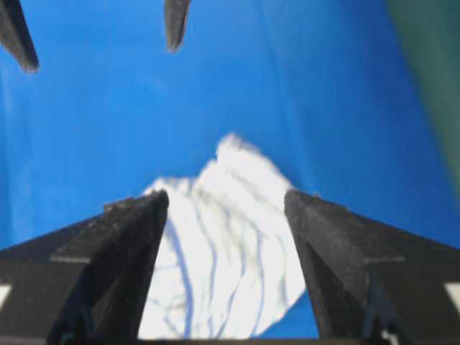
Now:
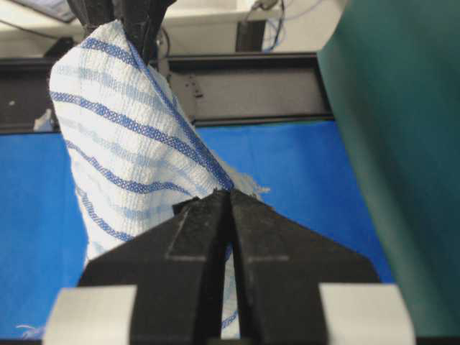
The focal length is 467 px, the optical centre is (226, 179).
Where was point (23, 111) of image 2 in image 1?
out of view
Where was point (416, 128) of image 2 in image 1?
out of view
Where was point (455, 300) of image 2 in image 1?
out of view
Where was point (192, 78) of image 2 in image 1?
out of view
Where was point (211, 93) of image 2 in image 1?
out of view
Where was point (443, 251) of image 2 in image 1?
out of view
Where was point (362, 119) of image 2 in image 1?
out of view
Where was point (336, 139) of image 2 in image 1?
out of view
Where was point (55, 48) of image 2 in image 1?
out of view
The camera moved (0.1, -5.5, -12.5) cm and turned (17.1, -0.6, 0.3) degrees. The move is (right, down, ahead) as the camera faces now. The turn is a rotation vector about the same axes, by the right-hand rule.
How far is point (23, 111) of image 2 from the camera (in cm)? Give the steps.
Match in image 1: out of view, so can't triangulate
Depth ~ 73.0 cm
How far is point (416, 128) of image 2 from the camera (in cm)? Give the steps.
Match in image 1: out of view, so can't triangulate
Depth ~ 58.6 cm
